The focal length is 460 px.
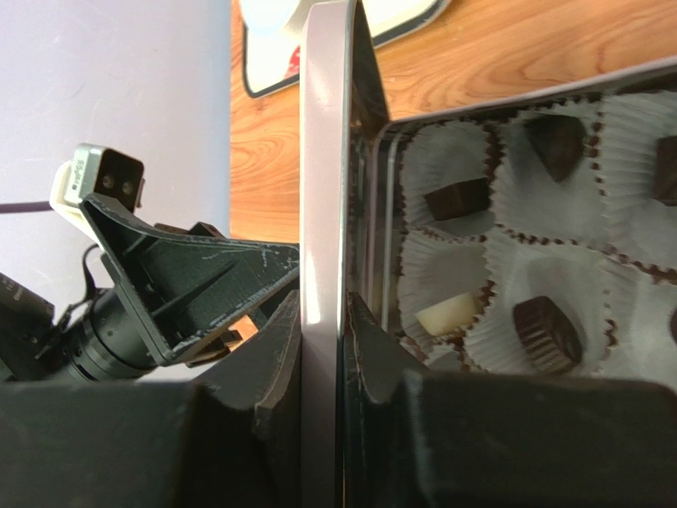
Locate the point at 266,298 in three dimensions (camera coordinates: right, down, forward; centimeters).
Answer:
(-3.5, 2.2, 22.2)

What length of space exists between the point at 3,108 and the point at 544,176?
0.623 metres

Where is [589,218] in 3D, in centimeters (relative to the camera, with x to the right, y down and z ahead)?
(10.8, -1.5, 19.9)

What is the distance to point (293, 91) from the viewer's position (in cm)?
46.6

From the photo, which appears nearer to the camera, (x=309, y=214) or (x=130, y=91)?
(x=309, y=214)

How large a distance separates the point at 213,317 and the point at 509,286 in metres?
0.146

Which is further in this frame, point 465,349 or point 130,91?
point 130,91

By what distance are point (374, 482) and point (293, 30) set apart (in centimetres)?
46.9

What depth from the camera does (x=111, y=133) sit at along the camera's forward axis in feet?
1.990

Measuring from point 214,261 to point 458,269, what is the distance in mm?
124

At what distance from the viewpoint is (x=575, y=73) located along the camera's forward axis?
0.216m

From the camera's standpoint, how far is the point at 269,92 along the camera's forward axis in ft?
1.585

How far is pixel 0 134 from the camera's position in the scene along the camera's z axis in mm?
542

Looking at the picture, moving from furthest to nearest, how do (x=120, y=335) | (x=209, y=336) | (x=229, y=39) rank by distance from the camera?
(x=229, y=39)
(x=120, y=335)
(x=209, y=336)

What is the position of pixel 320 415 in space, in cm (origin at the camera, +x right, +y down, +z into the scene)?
(-0.4, 3.6, 10.1)

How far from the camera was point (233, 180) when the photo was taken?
625 mm

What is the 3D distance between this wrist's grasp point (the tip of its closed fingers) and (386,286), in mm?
83

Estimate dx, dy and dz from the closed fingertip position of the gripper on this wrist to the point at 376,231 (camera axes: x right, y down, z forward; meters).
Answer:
(0.024, -0.027, 0.071)

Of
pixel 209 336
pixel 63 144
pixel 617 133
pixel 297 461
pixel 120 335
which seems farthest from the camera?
pixel 63 144

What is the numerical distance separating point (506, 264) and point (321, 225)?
14.4 cm

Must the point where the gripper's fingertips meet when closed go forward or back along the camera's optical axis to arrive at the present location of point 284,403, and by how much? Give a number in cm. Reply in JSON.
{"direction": "back", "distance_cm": 7.2}

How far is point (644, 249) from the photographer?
0.185 metres

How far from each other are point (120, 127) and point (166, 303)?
1.600 feet

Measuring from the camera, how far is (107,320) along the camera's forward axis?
0.868 ft

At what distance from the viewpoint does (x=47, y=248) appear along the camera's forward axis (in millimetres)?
579

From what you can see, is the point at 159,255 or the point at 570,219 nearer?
the point at 570,219

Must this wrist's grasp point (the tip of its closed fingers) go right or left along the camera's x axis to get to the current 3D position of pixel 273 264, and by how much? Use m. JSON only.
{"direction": "left", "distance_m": 0.026}
